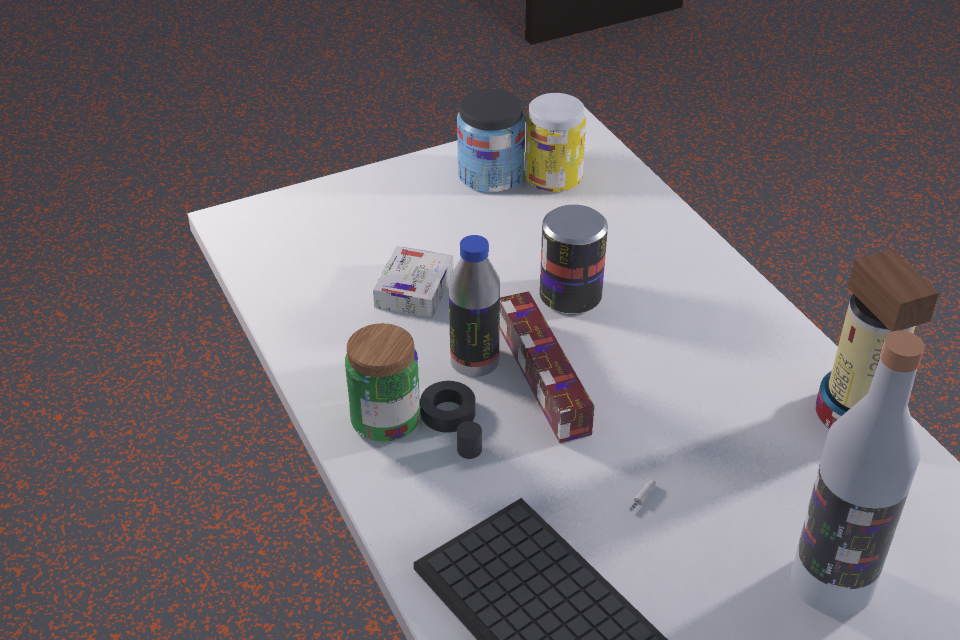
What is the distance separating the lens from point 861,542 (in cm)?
106.1

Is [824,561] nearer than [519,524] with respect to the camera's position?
Yes

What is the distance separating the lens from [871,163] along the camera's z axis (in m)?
2.864

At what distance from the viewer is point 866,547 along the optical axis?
1.065m

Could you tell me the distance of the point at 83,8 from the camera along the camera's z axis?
3442 millimetres

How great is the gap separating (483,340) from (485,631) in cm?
34.5

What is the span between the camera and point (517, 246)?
5.064 ft

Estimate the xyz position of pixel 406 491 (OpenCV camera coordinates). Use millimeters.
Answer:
(-74, 172, 1242)

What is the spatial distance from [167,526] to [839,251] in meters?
1.476

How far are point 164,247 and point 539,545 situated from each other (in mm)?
1668

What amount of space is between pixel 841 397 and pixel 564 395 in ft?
0.933

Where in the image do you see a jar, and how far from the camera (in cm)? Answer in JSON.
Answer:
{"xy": [555, 142], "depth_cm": 157.2}

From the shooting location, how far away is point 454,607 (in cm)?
112.3

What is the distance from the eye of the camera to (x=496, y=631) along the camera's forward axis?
109.8cm

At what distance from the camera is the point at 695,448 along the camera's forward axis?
1286mm

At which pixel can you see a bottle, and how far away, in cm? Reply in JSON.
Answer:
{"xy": [861, 488], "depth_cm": 102.0}

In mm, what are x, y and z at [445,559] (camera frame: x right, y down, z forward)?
(-32, 224, 1157)

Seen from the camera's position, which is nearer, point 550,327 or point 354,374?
point 354,374

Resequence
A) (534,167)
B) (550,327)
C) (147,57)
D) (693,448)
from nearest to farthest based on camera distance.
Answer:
(693,448)
(550,327)
(534,167)
(147,57)
